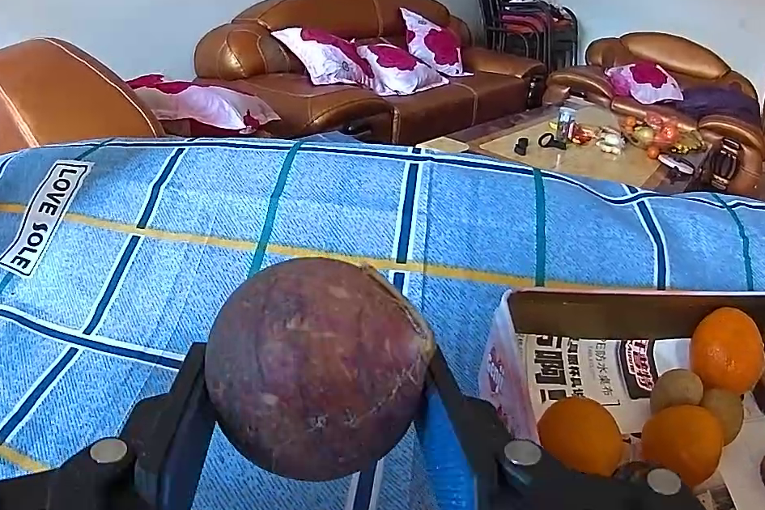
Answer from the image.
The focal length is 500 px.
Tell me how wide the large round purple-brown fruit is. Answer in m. ~0.05 m
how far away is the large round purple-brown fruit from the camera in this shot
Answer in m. ~0.09 m
